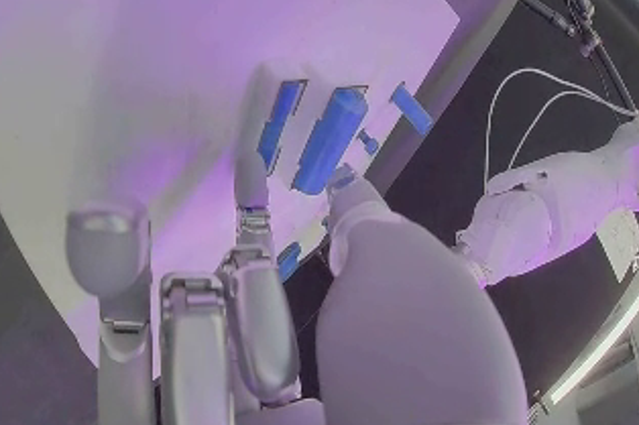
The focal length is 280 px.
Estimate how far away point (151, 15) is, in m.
0.064
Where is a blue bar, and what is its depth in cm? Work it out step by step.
Location: (346, 110)
Edges: (311, 131), (345, 150)
Apparent size = √((345 − 311)² + (150 − 131)²) = 39 px
True size ≈ 2.1 cm
Distance = focal length × true size ÷ apparent size = 280 × 2.1 ÷ 39 = 15.1 cm
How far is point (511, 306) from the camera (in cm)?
86.4
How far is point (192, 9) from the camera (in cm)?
7.2
